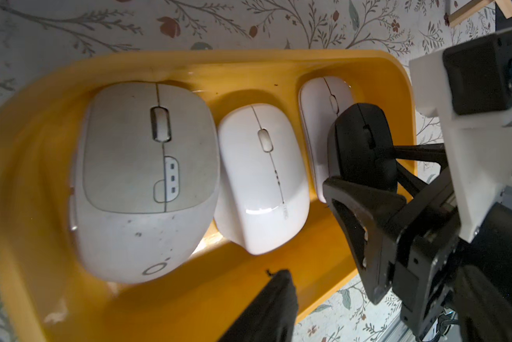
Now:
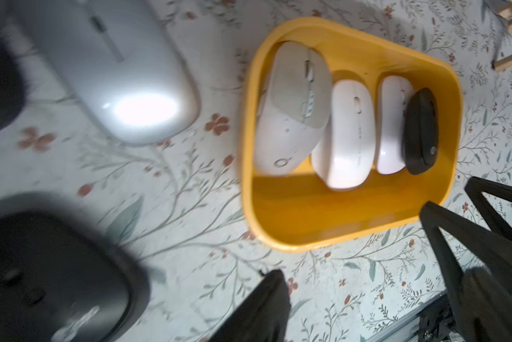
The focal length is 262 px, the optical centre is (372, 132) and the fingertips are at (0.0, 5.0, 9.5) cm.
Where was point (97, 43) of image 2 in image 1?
out of view
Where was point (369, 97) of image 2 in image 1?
[285, 120]
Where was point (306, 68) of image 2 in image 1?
[152, 122]
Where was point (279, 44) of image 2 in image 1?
[89, 96]
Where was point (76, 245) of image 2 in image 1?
out of view
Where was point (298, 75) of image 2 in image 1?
[138, 139]
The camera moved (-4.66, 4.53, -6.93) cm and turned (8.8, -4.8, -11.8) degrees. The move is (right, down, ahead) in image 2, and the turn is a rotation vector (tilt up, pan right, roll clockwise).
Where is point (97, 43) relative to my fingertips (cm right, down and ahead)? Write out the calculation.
Match in image 1: out of view, so can't triangulate
Depth by eye ≈ 14.5 cm
Right of the camera ≈ -15.3 cm
Down from the camera ≈ -4.6 cm
From the fingertips = (right, down, depth) - fingertips = (-15.3, -4.6, 14.5) - (0.0, 5.0, 9.5) = (-15.3, -9.6, 5.0) cm
Between the fingers? no
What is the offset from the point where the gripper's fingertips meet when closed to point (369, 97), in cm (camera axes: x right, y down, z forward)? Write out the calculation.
Match in image 1: (285, 120)
Lens distortion: small
Corrected for the turn = (285, 120) rotated by (-8.8, 4.8, 11.8) degrees = (309, 145)
Parallax in x = 309 - 369 = -60 px
Pixels from centre = 309 - 372 = -63 px
Depth = (focal length · move right - pixels from centre · move ahead) / parallax = (262 · (-4.66) - (-63) · (-6.93)) / (-60) = (-1220.92 - 436.59) / (-60) = -1657.51 / (-60) = 27.6 cm
Right of the camera ≈ -0.3 cm
Down from the camera ≈ -3.4 cm
From the fingertips = (right, down, depth) - fingertips = (-0.3, -3.4, 27.6) - (0.0, 5.0, 9.5) = (-0.3, -8.4, 18.1) cm
Between the fingers? no
